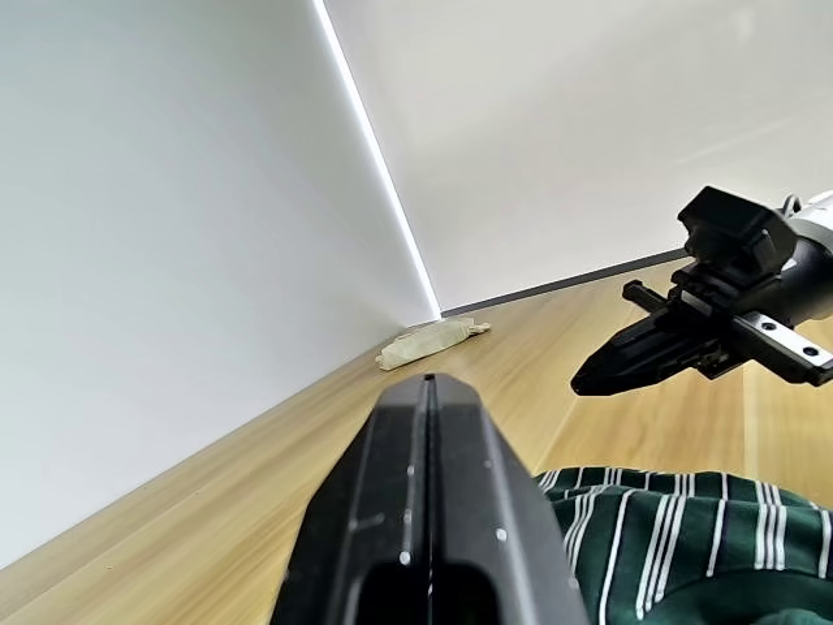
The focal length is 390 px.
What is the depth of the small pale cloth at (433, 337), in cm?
76.9
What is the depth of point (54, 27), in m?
0.568
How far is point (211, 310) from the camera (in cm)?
70.2
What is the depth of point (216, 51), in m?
0.752
